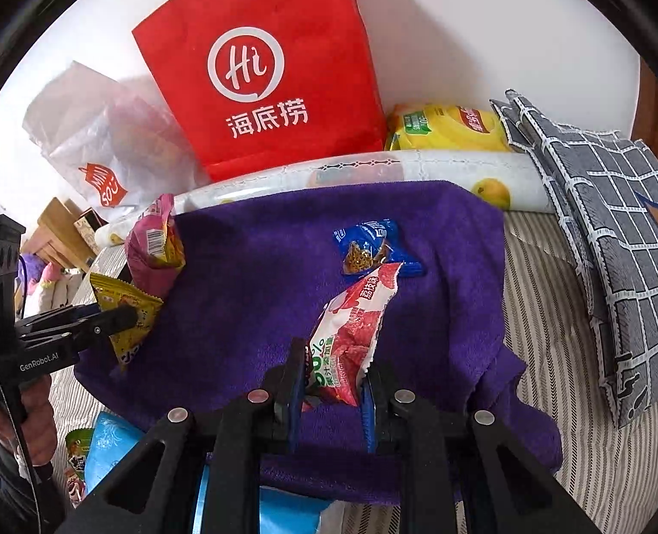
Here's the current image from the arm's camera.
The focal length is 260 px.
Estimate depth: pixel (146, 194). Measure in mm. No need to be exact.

297

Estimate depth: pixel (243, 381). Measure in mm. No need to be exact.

154

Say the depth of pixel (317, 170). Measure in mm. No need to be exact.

224

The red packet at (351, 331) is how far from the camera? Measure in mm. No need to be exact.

93

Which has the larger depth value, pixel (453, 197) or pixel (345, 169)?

pixel (345, 169)

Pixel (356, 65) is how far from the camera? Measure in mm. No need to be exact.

175

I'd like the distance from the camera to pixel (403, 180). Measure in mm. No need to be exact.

199

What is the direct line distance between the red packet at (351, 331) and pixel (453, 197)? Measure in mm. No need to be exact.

143

